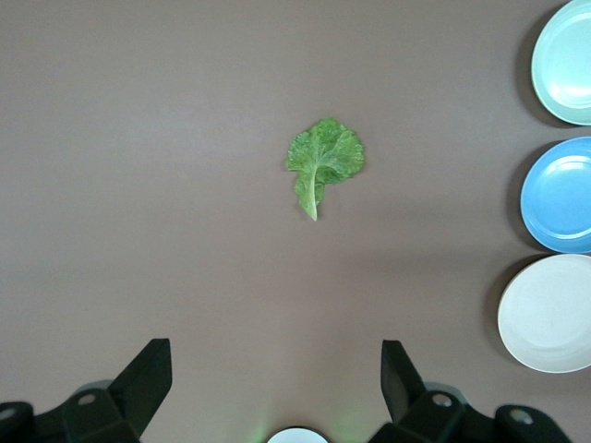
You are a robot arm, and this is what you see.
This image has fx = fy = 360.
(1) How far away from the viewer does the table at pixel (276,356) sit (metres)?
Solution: 0.698 m
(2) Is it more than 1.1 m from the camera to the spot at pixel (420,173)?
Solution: No
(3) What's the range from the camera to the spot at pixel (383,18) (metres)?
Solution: 0.585 m
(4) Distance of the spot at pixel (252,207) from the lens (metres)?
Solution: 0.649 m
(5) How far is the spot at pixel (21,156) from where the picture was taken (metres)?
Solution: 0.650 m
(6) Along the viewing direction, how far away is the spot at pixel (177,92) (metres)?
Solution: 0.619 m
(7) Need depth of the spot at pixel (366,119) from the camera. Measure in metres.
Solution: 0.615 m
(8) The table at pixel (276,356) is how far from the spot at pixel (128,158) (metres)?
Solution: 0.464 m
